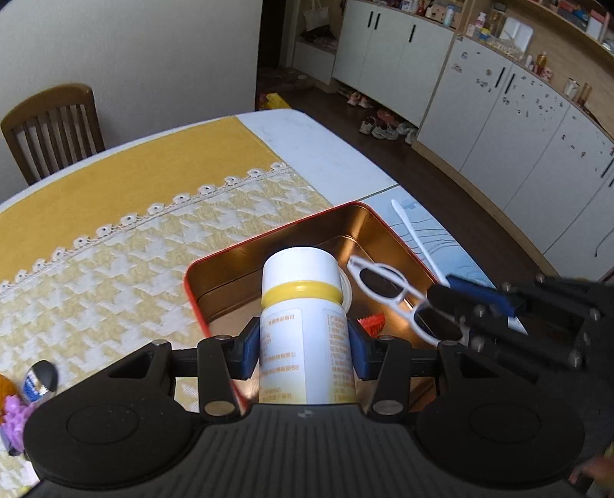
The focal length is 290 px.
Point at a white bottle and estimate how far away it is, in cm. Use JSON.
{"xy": [302, 326], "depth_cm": 11.7}
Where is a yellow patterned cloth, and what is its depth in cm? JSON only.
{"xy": [114, 245], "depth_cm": 27.5}
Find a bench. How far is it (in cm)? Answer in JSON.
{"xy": [326, 149], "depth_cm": 43.6}
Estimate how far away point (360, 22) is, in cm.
165.7
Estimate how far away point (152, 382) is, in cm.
6.9
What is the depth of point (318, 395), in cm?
10.0
